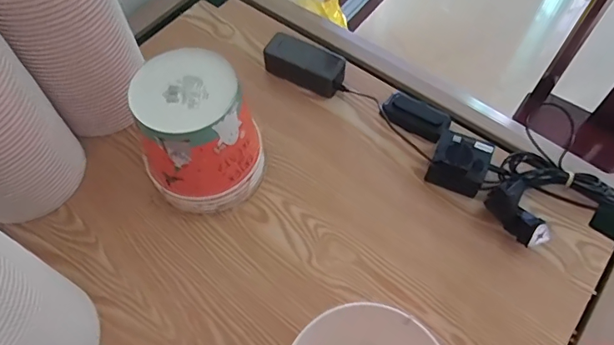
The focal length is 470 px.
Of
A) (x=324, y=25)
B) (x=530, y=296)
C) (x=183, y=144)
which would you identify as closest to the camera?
(x=183, y=144)

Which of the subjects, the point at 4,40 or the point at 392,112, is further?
the point at 392,112

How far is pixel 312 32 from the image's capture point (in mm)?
856

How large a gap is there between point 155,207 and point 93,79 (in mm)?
204

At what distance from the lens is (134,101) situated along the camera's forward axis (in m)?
0.552

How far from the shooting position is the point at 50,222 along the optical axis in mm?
663

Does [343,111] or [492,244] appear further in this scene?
[343,111]

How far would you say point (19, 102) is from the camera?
1.929 feet

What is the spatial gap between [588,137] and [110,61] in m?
1.151

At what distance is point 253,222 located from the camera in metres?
0.663

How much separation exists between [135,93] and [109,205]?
198 mm

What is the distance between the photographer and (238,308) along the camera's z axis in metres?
0.603

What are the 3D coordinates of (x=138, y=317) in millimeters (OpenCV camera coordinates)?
(-214, 183, 598)

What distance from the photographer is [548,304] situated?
60.9 centimetres

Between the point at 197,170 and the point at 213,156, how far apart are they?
0.093ft

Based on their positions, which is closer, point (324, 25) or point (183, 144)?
point (183, 144)

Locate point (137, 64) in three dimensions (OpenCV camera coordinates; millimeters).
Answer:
(-261, -166, 727)

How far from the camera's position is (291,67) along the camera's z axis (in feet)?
2.483

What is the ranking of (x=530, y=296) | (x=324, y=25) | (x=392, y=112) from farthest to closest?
(x=324, y=25) → (x=392, y=112) → (x=530, y=296)

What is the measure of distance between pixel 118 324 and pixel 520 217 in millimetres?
535

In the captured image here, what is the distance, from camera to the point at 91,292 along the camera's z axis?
0.611 meters

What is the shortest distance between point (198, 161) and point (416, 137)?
0.345 m

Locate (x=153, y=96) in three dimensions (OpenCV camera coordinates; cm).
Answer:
(-18.3, -9.1, 56.3)
